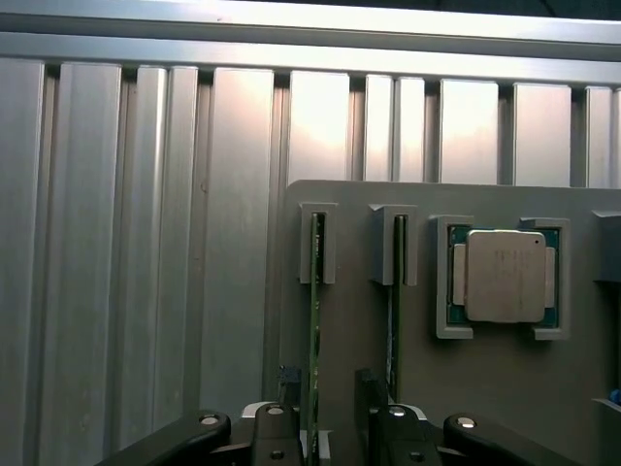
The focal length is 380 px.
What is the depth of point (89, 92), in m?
0.20
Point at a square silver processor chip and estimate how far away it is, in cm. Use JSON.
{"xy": [506, 259], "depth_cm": 17.7}
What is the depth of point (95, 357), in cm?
19.2
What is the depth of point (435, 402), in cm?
18.7
